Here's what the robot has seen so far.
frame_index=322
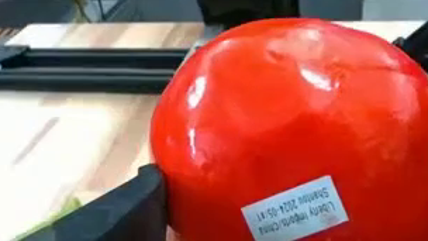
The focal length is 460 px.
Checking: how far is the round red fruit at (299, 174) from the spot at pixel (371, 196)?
1.5 centimetres
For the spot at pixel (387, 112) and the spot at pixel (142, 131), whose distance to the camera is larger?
the spot at pixel (142, 131)
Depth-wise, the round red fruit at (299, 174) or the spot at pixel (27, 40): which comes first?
the round red fruit at (299, 174)
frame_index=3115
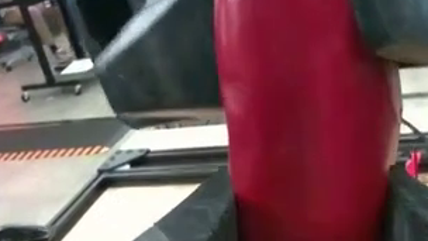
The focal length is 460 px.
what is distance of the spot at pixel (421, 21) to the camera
8.0 centimetres
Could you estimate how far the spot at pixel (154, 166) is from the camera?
68.8 centimetres
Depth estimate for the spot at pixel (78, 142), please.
323.9 centimetres
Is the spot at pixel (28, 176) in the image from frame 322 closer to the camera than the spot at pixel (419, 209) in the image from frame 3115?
no
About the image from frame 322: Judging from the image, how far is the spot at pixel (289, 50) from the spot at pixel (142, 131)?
40.2 centimetres
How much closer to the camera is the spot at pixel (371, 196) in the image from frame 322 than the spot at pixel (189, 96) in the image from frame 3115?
2.5 centimetres
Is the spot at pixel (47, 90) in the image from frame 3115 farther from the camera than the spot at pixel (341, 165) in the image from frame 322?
yes
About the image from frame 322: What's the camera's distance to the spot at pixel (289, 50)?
10.0 centimetres
